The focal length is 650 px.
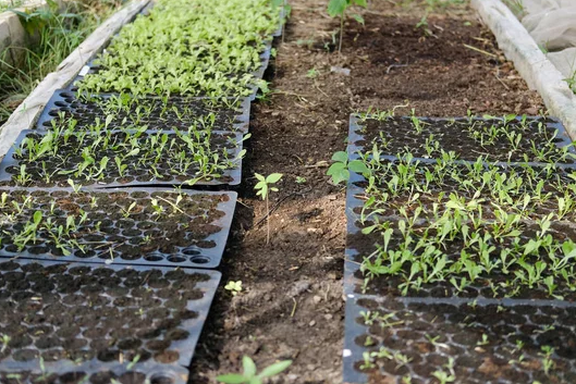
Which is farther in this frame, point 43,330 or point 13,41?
point 13,41

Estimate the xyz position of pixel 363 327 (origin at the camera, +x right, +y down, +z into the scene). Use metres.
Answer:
(0.22, 0.40, 1.88)

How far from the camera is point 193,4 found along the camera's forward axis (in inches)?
197

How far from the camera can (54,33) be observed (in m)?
4.58

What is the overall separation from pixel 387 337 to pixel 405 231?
59 centimetres

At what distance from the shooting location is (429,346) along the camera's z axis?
181cm

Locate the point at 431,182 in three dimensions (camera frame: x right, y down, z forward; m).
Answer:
(0.60, -0.04, 2.69)

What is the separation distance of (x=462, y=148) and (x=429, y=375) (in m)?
1.52

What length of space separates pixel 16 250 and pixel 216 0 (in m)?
3.36

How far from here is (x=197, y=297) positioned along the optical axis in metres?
2.03

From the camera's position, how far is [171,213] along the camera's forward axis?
2.48 metres

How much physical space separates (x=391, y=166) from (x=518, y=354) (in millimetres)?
1158

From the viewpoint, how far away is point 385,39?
4591 millimetres

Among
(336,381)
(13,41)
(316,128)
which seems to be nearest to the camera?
(336,381)

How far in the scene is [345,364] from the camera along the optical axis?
1758 millimetres

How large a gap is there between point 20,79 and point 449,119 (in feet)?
9.11

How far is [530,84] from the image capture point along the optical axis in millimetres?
3757

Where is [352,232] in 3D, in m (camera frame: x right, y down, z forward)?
(0.23, 0.15, 2.35)

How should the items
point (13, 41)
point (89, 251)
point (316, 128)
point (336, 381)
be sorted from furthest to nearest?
point (13, 41)
point (316, 128)
point (89, 251)
point (336, 381)

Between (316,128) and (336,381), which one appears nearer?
(336,381)

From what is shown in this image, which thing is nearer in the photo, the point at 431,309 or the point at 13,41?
the point at 431,309

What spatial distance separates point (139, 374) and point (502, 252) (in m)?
1.21

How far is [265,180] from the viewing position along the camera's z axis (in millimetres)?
2381
